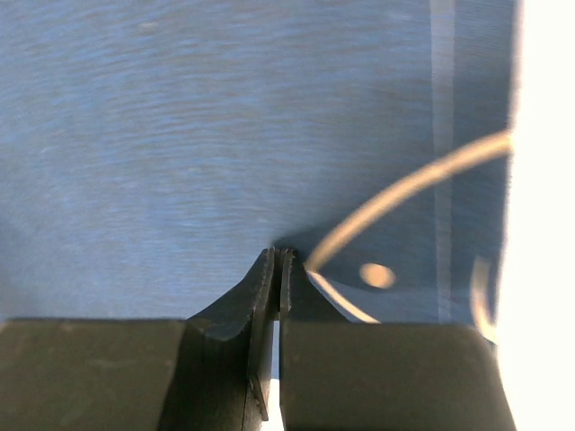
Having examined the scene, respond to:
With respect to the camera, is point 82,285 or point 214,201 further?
point 82,285

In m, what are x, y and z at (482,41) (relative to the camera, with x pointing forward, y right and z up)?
(0.091, 0.049, 0.045)

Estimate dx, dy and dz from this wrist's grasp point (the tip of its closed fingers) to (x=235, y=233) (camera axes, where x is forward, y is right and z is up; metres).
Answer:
(0.001, -0.020, 0.011)

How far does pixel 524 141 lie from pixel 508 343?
81 millimetres

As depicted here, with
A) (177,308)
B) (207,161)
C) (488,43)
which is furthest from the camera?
(177,308)

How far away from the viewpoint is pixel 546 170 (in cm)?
10.2

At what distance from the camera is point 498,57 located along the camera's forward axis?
0.302 feet

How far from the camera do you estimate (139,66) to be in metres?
0.124

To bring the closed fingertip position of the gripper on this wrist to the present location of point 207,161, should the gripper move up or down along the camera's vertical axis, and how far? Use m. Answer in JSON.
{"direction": "up", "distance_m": 0.039}

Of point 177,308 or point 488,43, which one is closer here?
point 488,43

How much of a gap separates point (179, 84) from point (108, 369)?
113 millimetres

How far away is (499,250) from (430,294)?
3.1 cm

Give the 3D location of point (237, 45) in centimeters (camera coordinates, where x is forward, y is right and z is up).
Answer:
(11.0, -1.8, 5.3)

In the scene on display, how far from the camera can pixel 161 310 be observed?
195 millimetres

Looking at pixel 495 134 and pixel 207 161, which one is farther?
pixel 207 161

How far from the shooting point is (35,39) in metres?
0.131

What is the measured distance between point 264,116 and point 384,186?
47 mm

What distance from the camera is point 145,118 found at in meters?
0.135

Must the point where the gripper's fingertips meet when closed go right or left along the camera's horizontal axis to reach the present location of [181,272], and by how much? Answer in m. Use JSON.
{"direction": "left", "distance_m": 0.050}

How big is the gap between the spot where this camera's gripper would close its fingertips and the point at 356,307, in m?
0.038

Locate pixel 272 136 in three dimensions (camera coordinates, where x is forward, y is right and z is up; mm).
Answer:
(123, -8, 27)

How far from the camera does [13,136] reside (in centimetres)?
16.1

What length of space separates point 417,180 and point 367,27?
0.049 metres

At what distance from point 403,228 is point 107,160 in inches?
4.95

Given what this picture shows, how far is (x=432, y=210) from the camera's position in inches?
4.65

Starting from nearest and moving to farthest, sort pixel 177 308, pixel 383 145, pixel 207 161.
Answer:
pixel 383 145
pixel 207 161
pixel 177 308

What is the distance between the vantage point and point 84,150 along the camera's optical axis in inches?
6.00
